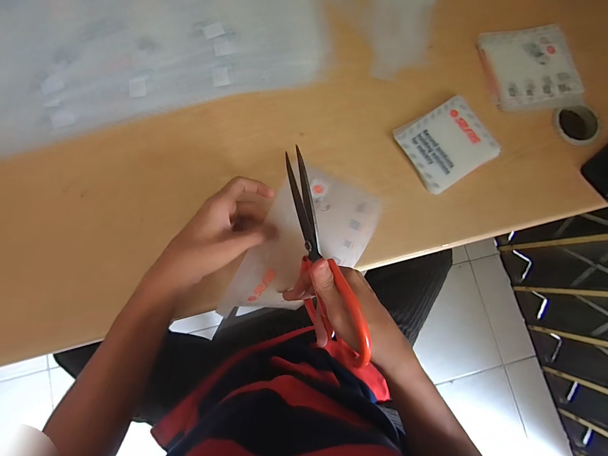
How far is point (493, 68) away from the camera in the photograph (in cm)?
39.8

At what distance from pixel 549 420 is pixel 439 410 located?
4.055ft

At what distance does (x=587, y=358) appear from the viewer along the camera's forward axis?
37.16 inches

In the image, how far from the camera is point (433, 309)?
1135 millimetres

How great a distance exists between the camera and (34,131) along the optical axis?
366 millimetres

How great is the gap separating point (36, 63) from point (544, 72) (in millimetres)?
684

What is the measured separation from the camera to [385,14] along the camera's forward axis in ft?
1.334

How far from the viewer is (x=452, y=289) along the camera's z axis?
112.8 centimetres

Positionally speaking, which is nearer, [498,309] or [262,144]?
[262,144]

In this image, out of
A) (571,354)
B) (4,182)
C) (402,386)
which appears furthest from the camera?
(571,354)

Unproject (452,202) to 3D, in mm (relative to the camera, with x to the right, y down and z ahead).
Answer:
(194, -33, 372)

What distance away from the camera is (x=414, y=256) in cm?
37.1

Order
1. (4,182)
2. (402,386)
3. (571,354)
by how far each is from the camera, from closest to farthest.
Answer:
(402,386) → (4,182) → (571,354)

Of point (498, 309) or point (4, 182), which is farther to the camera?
point (498, 309)

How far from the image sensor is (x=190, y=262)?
0.263 m

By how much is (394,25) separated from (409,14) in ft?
0.095

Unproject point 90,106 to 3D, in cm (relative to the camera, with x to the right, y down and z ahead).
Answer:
(-28.1, -16.0, 37.5)

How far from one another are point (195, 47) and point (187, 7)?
66 millimetres

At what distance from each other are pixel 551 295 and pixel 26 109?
144.1 cm

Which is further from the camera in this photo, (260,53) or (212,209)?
(260,53)

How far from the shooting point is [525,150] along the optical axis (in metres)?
0.389

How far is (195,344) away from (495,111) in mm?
672

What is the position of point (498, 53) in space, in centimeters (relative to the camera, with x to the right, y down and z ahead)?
(27.3, -24.4, 39.9)
